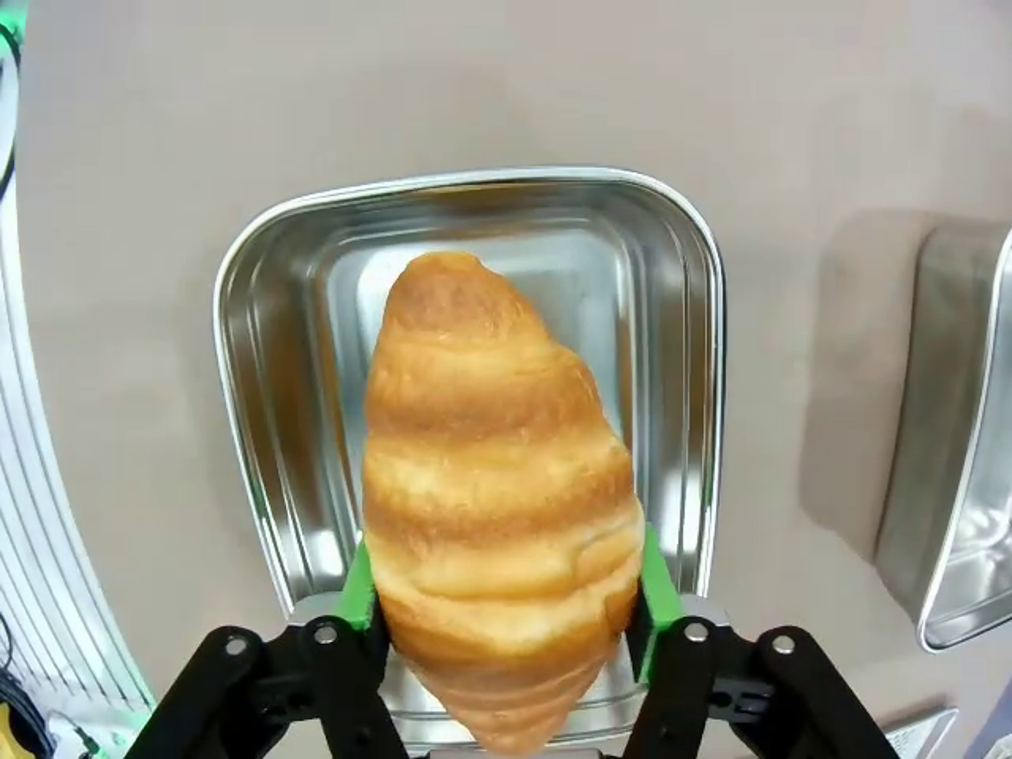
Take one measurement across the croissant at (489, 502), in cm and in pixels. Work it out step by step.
True size ≈ 5.5 cm
Opposite edges: (364, 502), (638, 502)
Size in pixels = 638 − 364 = 274 px
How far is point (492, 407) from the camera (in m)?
0.102
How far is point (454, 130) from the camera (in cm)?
17.2
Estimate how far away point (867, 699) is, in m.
0.257
